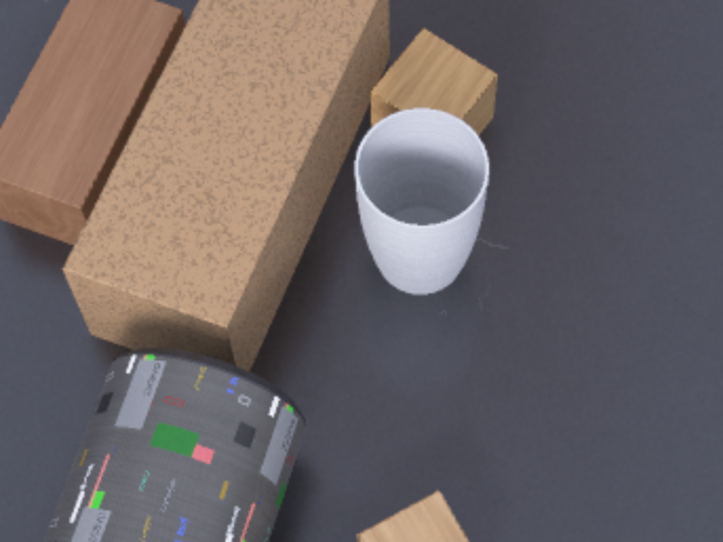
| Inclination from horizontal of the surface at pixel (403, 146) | 88 degrees |
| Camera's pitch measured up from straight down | 23 degrees |
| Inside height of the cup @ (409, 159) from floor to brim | 0.071 metres |
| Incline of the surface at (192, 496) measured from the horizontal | 21 degrees |
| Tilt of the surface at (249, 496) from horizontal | 54 degrees |
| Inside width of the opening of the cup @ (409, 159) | 0.047 metres |
